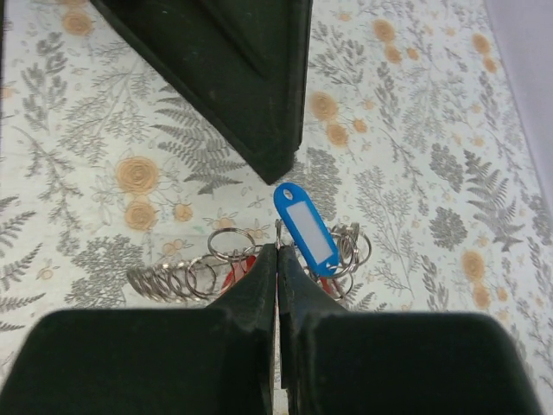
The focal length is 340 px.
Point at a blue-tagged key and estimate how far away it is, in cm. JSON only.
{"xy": [296, 209], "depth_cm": 16.0}
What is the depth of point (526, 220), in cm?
50.3
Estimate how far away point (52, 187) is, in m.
0.304
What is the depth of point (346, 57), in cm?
46.2
